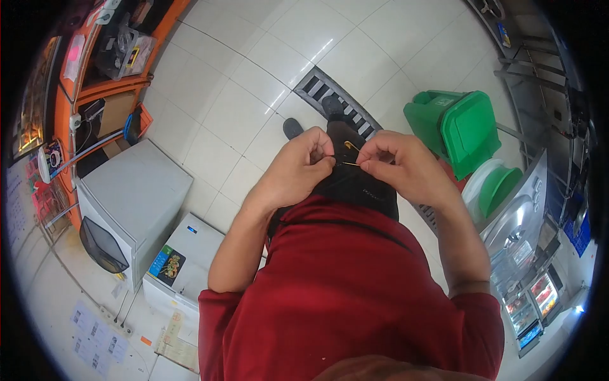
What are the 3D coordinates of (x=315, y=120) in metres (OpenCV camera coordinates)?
(0.066, -0.476, 1.169)

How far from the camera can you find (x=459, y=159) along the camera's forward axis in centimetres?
71.8

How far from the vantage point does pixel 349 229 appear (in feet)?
0.862

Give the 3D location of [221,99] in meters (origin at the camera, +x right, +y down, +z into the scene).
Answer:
(-0.568, -0.656, 1.120)

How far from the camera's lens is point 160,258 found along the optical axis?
110.3cm

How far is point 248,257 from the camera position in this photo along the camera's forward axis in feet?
0.937

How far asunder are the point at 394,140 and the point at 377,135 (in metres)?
0.025

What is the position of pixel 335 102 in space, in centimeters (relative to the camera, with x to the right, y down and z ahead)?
(19.4, -58.8, 111.7)

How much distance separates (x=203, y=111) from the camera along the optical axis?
115.4cm

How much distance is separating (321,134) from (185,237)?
5.264ft

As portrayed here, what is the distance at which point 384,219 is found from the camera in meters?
0.301

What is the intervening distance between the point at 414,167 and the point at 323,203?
16.0 cm

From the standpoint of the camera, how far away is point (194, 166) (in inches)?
55.37

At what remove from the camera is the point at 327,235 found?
261 millimetres

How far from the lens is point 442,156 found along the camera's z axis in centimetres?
80.7
